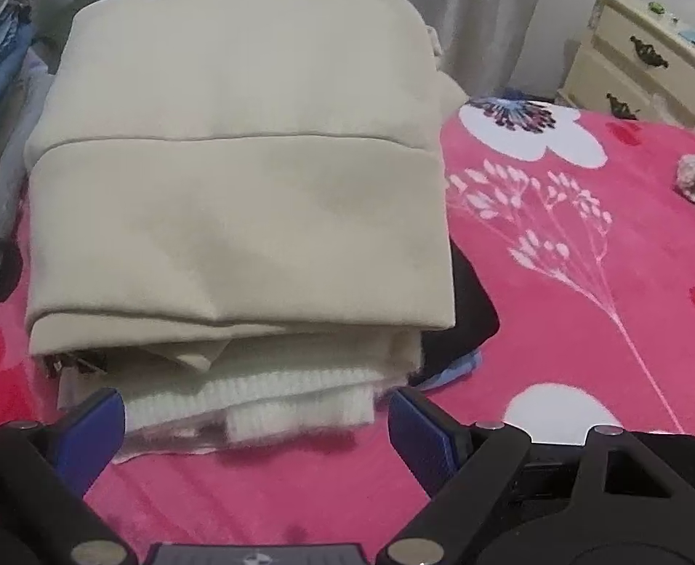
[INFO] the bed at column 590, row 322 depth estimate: 38 centimeters.
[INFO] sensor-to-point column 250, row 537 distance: 23 centimeters.
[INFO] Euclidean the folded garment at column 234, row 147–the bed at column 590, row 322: 29 centimeters.
